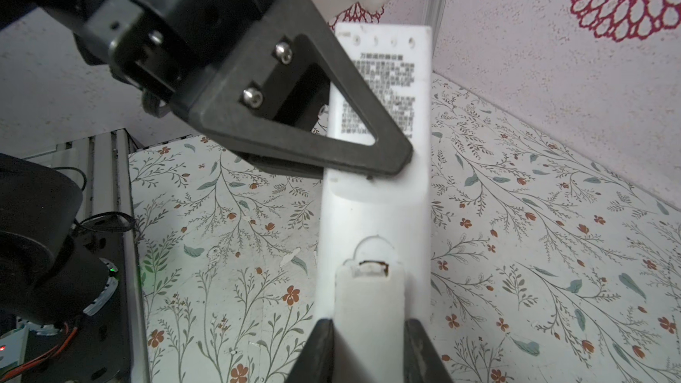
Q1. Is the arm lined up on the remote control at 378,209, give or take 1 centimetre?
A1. No

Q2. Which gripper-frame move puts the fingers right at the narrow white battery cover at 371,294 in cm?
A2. 0.1 centimetres to the right / 1.9 centimetres up / 0.0 centimetres back

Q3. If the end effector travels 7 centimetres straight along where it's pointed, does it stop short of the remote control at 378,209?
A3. No

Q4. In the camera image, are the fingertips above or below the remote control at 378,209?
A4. Below

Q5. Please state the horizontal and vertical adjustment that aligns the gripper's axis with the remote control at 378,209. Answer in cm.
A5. 0.5 centimetres to the right / 3.0 centimetres up

